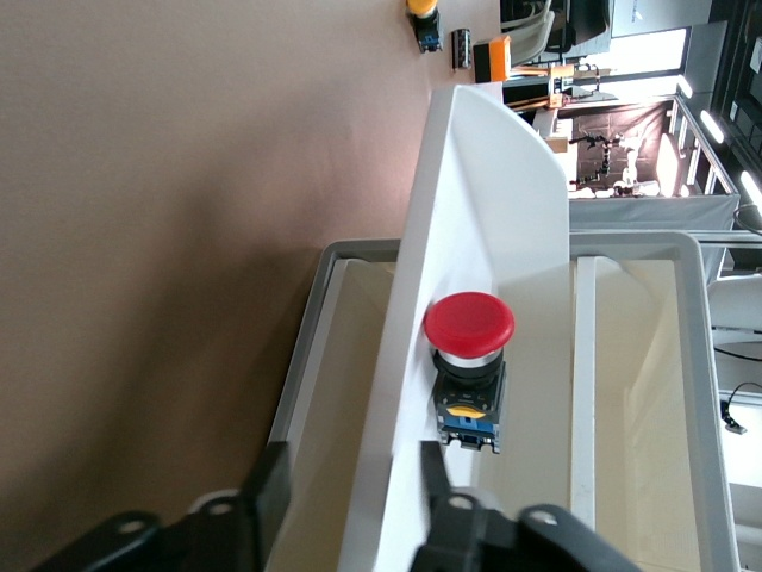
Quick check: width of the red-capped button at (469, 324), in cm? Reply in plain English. The red-capped button at (469, 324) has a width of 3.9cm.
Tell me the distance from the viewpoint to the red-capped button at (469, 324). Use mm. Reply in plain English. Seen from the camera, the red-capped button at (469, 324) lies at a depth of 201mm.
